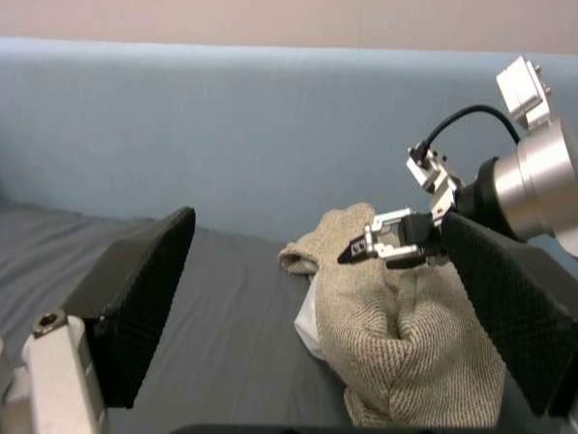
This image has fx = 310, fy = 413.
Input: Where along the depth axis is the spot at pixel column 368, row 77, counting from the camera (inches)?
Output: 29.3 in
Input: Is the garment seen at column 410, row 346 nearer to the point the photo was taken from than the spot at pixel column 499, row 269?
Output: no
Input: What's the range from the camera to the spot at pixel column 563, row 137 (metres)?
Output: 0.252 m
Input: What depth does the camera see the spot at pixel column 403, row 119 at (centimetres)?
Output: 74.7 cm
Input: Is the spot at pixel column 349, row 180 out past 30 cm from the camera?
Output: yes
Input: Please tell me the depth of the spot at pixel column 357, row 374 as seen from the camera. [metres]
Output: 0.348 m
